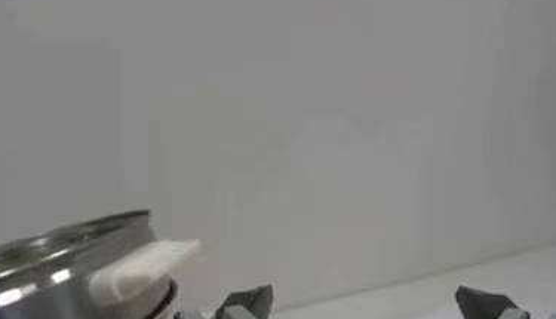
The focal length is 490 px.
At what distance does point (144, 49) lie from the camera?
73.4cm

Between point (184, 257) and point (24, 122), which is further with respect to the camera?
point (24, 122)

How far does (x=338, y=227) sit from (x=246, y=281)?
0.163 meters

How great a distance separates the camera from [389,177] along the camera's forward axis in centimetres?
68.3

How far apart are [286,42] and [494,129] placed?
0.316 meters

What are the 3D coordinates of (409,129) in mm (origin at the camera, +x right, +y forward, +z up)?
(187, 670, 42)

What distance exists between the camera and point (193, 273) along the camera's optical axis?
29.68 inches

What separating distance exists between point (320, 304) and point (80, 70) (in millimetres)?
492

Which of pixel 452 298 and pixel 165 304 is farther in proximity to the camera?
pixel 452 298

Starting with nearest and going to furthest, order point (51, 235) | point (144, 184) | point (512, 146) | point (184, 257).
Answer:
point (184, 257), point (51, 235), point (512, 146), point (144, 184)

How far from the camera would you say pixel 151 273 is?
0.338 metres

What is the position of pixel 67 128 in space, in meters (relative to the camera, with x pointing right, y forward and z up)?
(-0.308, 0.768, 0.045)

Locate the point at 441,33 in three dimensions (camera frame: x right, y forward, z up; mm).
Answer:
(224, 648, 173)

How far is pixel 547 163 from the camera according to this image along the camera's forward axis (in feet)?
2.105

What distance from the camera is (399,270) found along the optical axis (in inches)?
27.39

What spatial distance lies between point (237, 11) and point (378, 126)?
0.836 ft

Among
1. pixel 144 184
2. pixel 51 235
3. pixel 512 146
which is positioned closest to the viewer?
pixel 51 235

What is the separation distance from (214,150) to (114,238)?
369 millimetres

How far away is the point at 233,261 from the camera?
740mm

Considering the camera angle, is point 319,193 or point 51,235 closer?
point 51,235

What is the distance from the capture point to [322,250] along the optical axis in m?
0.713

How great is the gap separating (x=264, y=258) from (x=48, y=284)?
43.7cm

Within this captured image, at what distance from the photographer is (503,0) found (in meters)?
0.629
